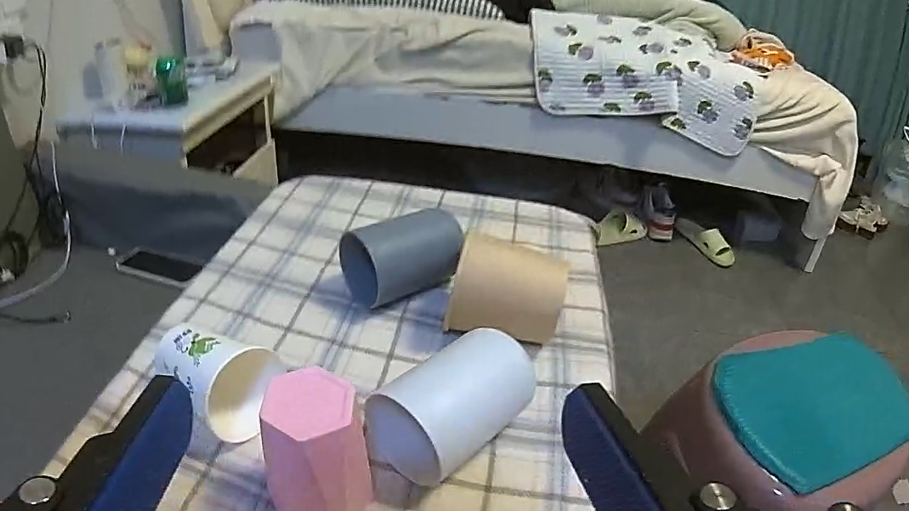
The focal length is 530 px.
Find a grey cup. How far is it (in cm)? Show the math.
Position in the image: (400, 255)
Edge pixels: (392, 218), (416, 294)
Size in pixels = sqrt((416 - 392)**2 + (294 - 218)**2) = 80 px
Actual size ~ 7.1 cm
Distance = focal length * actual size / size in pixels = 530 * 7.1 / 80 = 47.0 cm
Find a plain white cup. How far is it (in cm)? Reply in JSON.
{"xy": [451, 401], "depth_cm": 29.9}
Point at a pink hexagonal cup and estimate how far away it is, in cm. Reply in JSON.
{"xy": [309, 461], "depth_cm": 24.7}
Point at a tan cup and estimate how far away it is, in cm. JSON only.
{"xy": [508, 289], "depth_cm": 39.3}
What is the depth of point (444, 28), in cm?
134.3
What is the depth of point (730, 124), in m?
1.177
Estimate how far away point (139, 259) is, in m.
0.849
